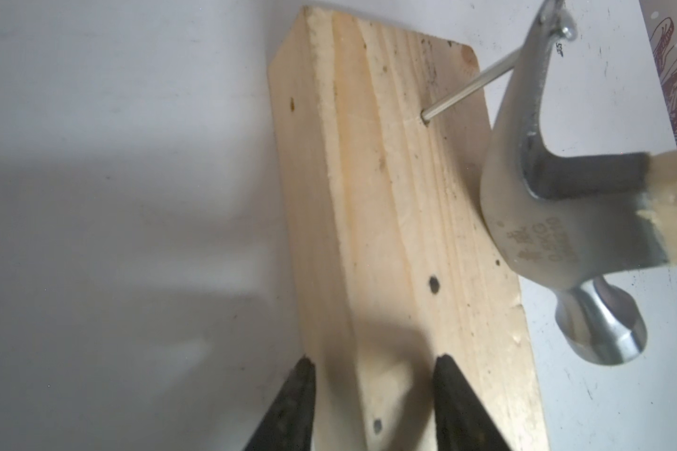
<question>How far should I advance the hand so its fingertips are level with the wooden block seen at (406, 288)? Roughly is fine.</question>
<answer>1 cm.</answer>
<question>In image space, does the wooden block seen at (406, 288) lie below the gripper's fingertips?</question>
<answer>No.</answer>
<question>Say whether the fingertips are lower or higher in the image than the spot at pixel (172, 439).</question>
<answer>Higher.</answer>
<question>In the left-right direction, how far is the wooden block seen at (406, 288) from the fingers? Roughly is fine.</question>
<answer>1 cm right.</answer>
